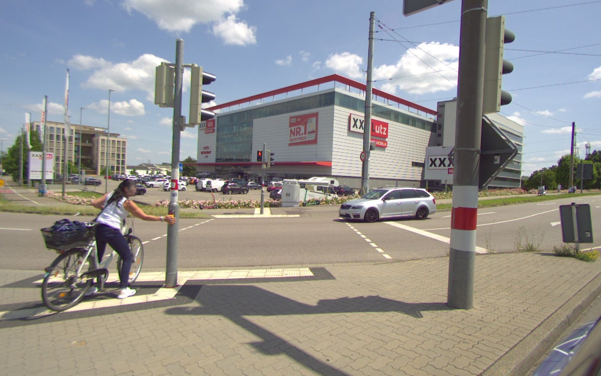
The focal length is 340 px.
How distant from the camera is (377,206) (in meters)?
14.1

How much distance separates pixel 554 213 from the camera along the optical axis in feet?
56.9

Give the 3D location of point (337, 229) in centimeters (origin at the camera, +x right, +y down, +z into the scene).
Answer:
(124, 134, 1130)

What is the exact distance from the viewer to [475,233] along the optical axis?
34.0ft

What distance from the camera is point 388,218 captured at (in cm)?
1503

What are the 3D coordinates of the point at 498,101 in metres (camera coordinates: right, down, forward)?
(2.35, -0.99, 4.03)

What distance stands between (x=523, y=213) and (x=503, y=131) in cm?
1631

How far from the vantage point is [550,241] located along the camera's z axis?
9.05 metres

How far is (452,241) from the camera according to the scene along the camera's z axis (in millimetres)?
9075

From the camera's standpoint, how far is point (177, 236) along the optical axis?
9748 millimetres

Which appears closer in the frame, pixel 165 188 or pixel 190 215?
pixel 190 215

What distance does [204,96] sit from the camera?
486cm

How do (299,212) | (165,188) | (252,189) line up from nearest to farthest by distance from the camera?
(299,212) < (165,188) < (252,189)

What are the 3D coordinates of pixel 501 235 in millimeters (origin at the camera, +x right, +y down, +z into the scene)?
(5946, 1343, 10039)

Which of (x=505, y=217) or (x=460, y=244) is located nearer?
(x=460, y=244)

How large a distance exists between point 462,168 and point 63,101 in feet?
138

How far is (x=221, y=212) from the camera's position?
678 inches

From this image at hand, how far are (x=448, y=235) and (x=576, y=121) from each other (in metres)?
63.1

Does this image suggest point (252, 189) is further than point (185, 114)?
Yes

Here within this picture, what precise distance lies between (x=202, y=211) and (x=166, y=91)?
13190 mm

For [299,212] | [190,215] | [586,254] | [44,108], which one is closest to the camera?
[586,254]

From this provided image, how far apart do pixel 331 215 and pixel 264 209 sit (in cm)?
420

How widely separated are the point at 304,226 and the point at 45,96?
42.4 m
